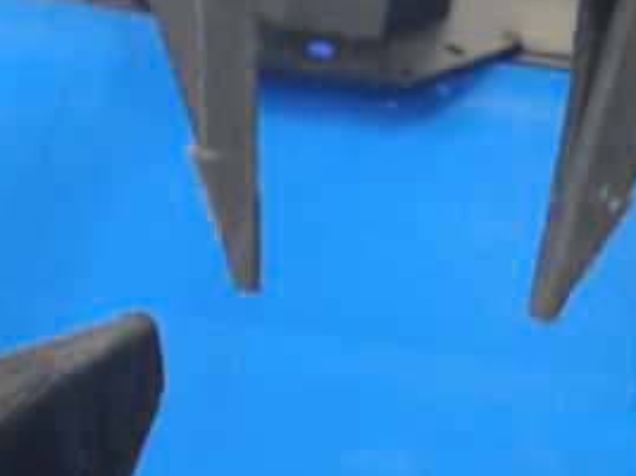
Operator: camera to the spot at column 394, row 46 distance pls
Answer in centimetres.
Robot: The camera is 75.4 centimetres from the spot at column 394, row 46.
Operator: Let me know the depth of the spot at column 263, row 467. Answer in centimetres.
Robot: Roughly 54.0 centimetres.
Operator: depth of the spot at column 501, row 370
Answer in centimetres.
Robot: The spot at column 501, row 370 sits about 60.0 centimetres away.
Operator: is the spot at column 384, row 246 further away than 130 centimetres from cam
(yes/no)
Robot: No
Operator: Between the spot at column 391, row 113 and the spot at column 184, row 451, which is nearer the lens?
Robot: The spot at column 184, row 451 is closer.
Operator: How far back from the lens is the spot at column 15, row 391 in centimetres?
Robot: 11.9 centimetres.
